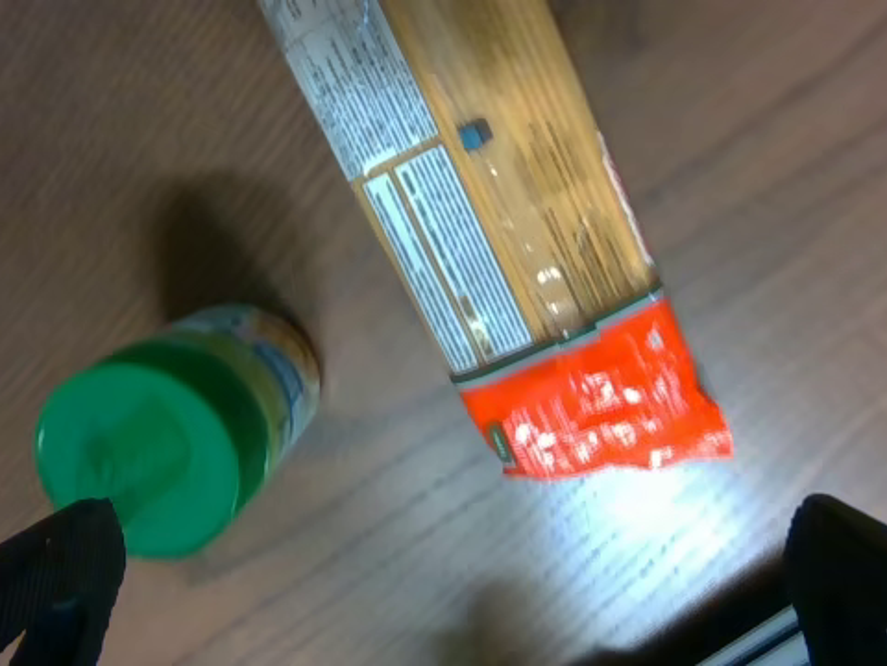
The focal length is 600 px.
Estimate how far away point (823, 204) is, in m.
0.223
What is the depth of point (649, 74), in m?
0.216
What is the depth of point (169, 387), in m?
0.173
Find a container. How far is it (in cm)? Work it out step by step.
Location: (169, 428)
Edge pixels: (105, 358), (260, 488)
Size in pixels = √((260 - 105)² + (488 - 358)²) = 202 px
Actual size ≈ 6.0 cm
Depth = focal length × actual size / size in pixels = 600 × 6.0 / 202 = 17.8 cm
